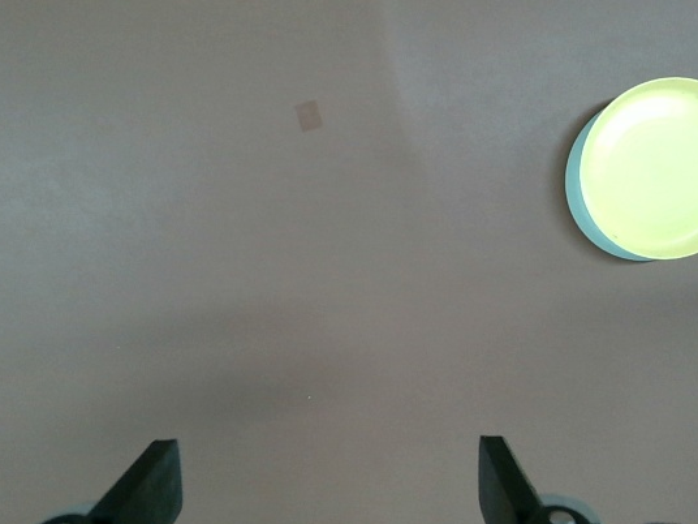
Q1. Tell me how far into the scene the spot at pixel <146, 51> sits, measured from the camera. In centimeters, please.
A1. Close to 54.4 centimeters.

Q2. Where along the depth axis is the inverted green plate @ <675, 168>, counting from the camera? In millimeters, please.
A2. Close to 515 millimeters.

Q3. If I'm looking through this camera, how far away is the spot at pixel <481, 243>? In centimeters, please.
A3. I'd estimate 55.6 centimeters.

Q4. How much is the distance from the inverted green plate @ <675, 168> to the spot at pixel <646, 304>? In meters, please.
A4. Estimated: 0.152 meters.

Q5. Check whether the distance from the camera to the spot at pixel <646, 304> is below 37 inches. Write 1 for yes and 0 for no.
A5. 1

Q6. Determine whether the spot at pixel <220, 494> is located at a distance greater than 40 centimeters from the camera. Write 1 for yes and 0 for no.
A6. 1

